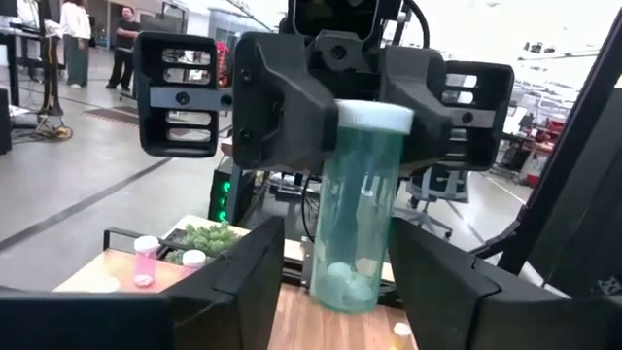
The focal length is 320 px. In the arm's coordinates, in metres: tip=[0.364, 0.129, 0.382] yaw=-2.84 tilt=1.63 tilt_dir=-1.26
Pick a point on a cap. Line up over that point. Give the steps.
Cap: pixel (375, 117)
Where the gripper would land: (342, 232)
Error right in the picture ≈ 0.000 m
Error up in the picture ≈ -0.002 m
Picture right, in the arm's axes = (cos(yaw), sin(yaw)) = (cos(-2.84), sin(-2.84)) = (-0.955, -0.297)
Picture up, in the arm's axes = (-sin(yaw), cos(yaw)) = (0.297, -0.955)
Move = error right × picture right + error up × picture up = 0.000 × (-0.955, -0.297) + (-0.002) × (0.297, -0.955) = (-0.001, 0.002) m
New position = tip + move = (0.364, 0.129) + (-0.001, 0.002) = (0.363, 0.131) m
Distance to move = √((-0.001)² + 0.002²) = 0.002 m
Lined up already (within 0.02 m)? 0.002 < 0.02, so yes
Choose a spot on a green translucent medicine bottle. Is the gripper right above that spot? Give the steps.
Green translucent medicine bottle: pixel (355, 208)
Where the gripper would land: (342, 232)
Error right in the picture ≈ 0.001 m
Error up in the picture ≈ -0.008 m, after correcting for the viewing angle (in raw pixels, the point is above the landing spot)
Picture right, in the arm's axes = (cos(yaw), sin(yaw)) = (cos(-2.84), sin(-2.84)) = (-0.955, -0.297)
Picture up, in the arm's axes = (-sin(yaw), cos(yaw)) = (0.297, -0.955)
Move = error right × picture right + error up × picture up = 0.001 × (-0.955, -0.297) + (-0.008) × (0.297, -0.955) = (-0.003, 0.007) m
New position = tip + move = (0.364, 0.129) + (-0.003, 0.007) = (0.361, 0.136) m
Distance to move = √((-0.003)² + 0.007²) = 0.008 m
Lined up (within 0.02 m)? 0.008 < 0.02, so yes
